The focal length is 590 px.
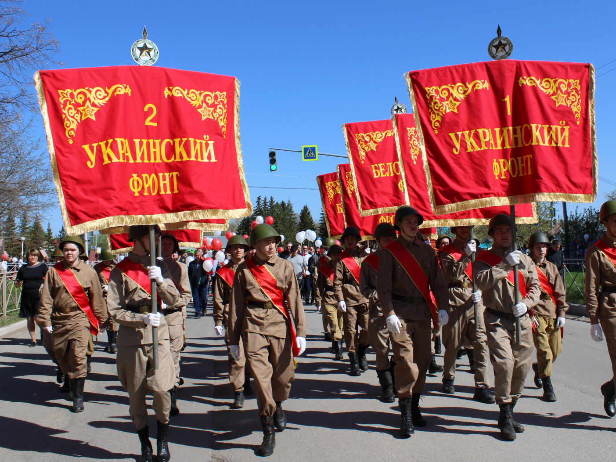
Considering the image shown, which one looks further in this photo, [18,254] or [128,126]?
[18,254]

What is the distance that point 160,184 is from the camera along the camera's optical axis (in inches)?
208

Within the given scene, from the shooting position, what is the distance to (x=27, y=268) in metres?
10.6

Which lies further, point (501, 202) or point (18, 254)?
point (18, 254)

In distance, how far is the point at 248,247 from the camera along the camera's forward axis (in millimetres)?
7972

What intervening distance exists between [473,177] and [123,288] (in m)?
3.52

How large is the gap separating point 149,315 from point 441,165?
322cm

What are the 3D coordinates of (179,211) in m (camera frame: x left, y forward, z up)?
(1.13, 5.29, 0.17)

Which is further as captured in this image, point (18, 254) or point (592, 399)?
point (18, 254)

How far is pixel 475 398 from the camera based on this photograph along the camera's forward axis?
6.52m

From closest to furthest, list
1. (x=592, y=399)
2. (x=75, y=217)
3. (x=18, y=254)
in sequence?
(x=75, y=217) → (x=592, y=399) → (x=18, y=254)

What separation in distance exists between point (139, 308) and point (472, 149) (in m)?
3.55

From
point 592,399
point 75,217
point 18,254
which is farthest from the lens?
point 18,254

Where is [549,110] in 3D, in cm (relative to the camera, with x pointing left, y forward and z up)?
(-245, 587, 122)

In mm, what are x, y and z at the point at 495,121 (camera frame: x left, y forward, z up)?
(-1915, 5940, 1117)

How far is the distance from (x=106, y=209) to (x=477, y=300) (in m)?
3.73

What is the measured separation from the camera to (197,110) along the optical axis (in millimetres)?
5421

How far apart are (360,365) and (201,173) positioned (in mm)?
4372

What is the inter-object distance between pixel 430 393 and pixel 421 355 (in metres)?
1.56

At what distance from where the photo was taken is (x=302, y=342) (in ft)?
18.3

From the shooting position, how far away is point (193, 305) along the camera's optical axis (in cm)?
1945

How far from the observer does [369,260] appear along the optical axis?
747 cm

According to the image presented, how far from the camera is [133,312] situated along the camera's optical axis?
17.0ft
